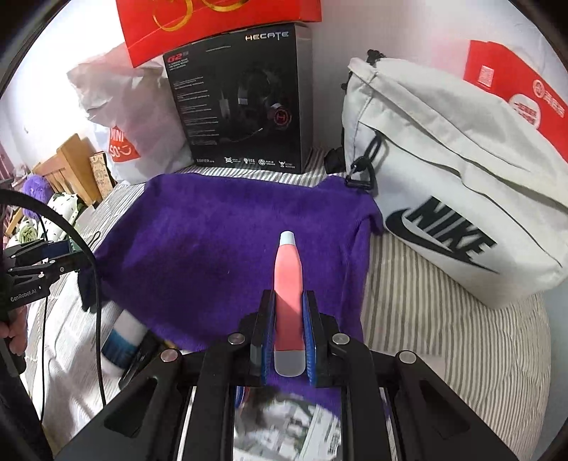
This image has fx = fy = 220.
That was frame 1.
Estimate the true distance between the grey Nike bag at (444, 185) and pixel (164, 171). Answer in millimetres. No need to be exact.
441 mm.
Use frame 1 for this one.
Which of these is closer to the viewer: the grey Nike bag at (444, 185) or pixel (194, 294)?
The grey Nike bag at (444, 185).
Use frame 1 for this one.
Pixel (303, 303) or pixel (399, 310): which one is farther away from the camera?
Pixel (399, 310).
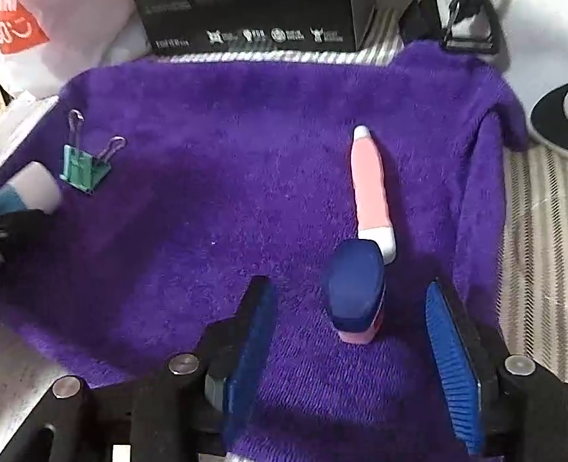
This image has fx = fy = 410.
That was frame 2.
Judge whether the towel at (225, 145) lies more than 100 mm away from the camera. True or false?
True.
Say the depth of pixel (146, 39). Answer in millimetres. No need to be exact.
370 mm.
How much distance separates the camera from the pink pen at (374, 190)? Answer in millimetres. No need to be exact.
194 mm.
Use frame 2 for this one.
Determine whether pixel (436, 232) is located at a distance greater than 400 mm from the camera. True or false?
False.
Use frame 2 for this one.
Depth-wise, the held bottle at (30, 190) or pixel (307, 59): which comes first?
The held bottle at (30, 190).
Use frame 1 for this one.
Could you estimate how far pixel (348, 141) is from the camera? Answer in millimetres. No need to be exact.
219 mm.
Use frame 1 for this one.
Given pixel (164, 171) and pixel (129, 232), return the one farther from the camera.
Pixel (164, 171).
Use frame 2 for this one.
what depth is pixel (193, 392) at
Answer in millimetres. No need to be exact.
78 mm.
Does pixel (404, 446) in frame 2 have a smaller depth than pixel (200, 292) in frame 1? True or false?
True.
